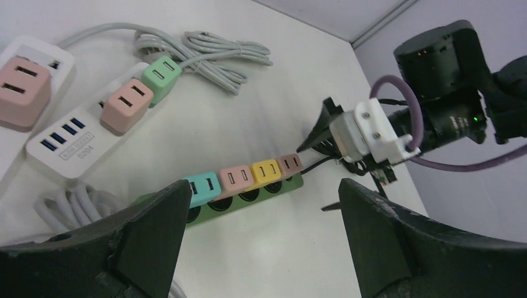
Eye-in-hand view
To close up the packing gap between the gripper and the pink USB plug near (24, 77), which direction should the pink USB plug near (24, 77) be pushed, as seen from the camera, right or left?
Right
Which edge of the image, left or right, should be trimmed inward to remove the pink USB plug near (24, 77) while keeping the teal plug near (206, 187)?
Left
